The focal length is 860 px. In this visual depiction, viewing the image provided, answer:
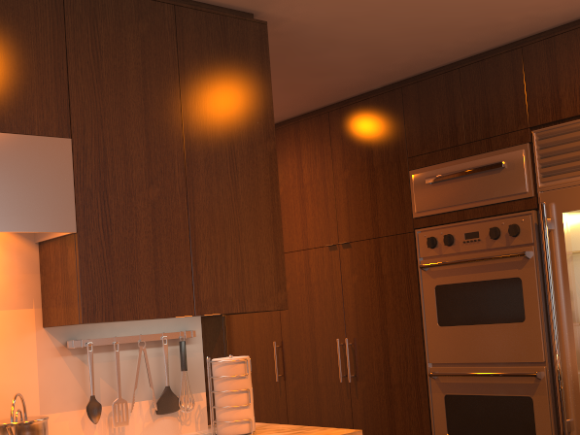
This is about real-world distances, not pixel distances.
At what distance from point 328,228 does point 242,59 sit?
1865 millimetres

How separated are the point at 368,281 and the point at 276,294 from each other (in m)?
1.55

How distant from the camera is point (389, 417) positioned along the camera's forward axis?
15.5ft

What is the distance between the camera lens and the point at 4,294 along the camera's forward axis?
9.91 feet

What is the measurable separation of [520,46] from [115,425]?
100.0 inches

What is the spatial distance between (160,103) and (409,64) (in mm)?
1721

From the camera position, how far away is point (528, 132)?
406 centimetres

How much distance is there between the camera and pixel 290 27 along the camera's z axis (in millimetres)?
3772

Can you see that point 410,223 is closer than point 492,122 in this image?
No

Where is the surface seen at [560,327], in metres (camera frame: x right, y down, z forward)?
(1.23, 0.50, 3.88)

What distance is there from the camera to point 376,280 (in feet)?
15.8

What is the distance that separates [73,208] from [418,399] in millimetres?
2401

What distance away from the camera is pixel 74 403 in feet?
10.3

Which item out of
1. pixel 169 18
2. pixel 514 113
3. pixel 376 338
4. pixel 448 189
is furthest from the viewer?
pixel 376 338

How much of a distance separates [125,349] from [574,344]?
1.98m

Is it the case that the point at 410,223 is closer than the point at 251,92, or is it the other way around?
the point at 251,92

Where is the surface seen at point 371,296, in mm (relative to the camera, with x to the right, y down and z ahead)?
(462, 448, 4844)

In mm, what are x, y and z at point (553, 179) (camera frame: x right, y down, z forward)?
(1218, -178, 3954)

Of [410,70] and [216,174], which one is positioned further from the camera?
[410,70]

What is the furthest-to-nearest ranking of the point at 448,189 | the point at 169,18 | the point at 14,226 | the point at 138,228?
the point at 448,189 > the point at 169,18 > the point at 138,228 > the point at 14,226

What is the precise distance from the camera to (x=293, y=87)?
476cm

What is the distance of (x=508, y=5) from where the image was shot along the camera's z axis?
3673mm

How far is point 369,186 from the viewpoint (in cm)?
487
